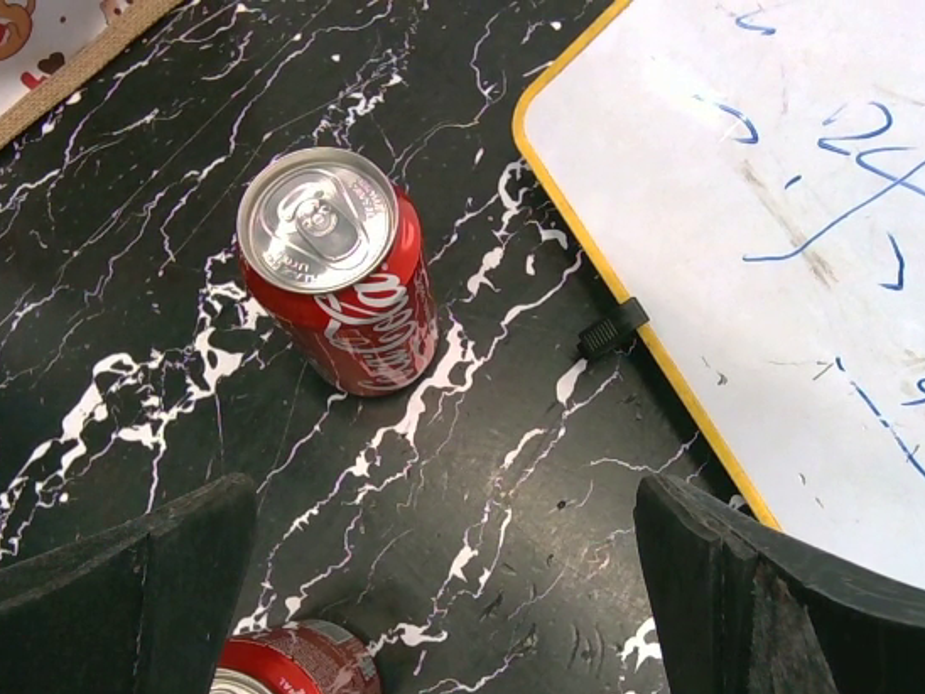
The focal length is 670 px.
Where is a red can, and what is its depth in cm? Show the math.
Pixel: (329, 235)
Edges: (250, 289), (423, 257)
Apparent size = sqrt((423 - 250)^2 + (289 - 257)^2) = 176 px
Real size ≈ 6.0 cm
Distance from the camera = focal length * real size / apparent size = 670 * 6.0 / 176 = 22.8 cm
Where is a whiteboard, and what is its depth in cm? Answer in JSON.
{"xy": [790, 176], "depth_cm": 26.7}
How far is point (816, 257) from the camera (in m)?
0.27
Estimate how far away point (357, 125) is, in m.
0.36
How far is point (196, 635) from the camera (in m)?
0.12
